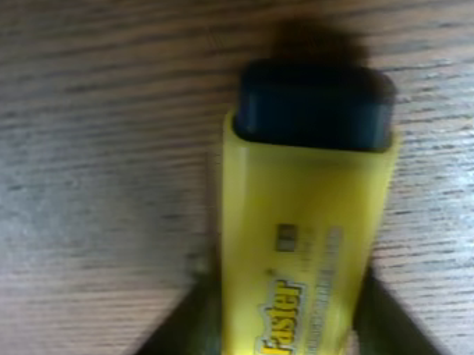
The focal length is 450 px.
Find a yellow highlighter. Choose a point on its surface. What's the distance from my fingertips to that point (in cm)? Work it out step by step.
Where the fingertips would meet: at (289, 295), depth ≈ 9.5 cm
Yellow highlighter: at (308, 135), depth ≈ 6.6 cm
Forward = object depth - fingertip depth = 6.6 - 9.5 = -2.9 cm
Right of the fingertips ≈ 0.3 cm
Down from the fingertips ≈ -3.4 cm
Total distance = √(forward² + right² + down²) = √((-2.9)² + 0.3² + (-3.4)²) = 4.5 cm
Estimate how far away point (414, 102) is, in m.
0.08
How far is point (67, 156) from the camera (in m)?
0.09
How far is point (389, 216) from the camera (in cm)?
9.0
